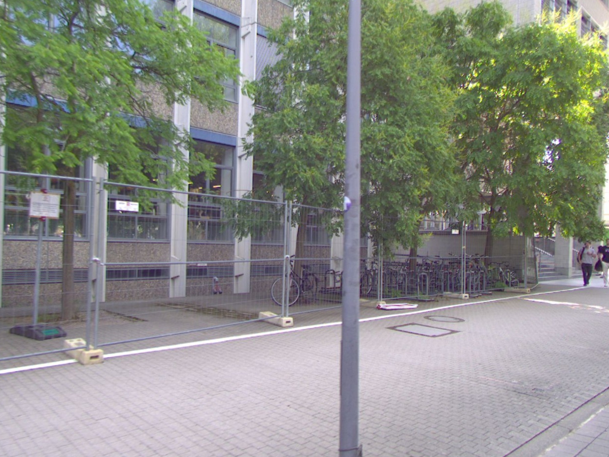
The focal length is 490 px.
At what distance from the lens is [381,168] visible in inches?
369

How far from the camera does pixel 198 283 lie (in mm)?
16383

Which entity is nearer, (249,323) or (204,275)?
(249,323)

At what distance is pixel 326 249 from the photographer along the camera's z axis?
69.8 feet

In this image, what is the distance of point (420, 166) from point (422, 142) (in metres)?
0.51

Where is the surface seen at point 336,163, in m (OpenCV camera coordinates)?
(0.56, -1.13, 9.09)

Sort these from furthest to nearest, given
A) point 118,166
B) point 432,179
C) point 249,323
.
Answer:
point 432,179 → point 249,323 → point 118,166

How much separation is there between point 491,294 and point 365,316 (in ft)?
22.0

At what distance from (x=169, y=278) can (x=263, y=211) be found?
19.0ft

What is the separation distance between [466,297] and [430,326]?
498cm

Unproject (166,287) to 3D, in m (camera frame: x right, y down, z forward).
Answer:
(-4.48, 1.85, 15.47)

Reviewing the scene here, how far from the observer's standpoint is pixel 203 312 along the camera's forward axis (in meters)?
9.18

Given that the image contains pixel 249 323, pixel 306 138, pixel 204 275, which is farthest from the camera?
pixel 204 275

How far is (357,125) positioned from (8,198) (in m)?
15.2

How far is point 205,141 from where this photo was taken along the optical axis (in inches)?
658

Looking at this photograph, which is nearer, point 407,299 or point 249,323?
point 249,323

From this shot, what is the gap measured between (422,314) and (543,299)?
16.9 feet

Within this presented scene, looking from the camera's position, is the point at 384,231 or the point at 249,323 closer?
the point at 249,323

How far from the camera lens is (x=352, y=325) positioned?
8.39 m

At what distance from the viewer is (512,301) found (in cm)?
1277

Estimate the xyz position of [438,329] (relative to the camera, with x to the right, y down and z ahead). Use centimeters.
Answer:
(223, 164, 844)

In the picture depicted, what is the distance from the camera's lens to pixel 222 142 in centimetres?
1718

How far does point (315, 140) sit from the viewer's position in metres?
9.29
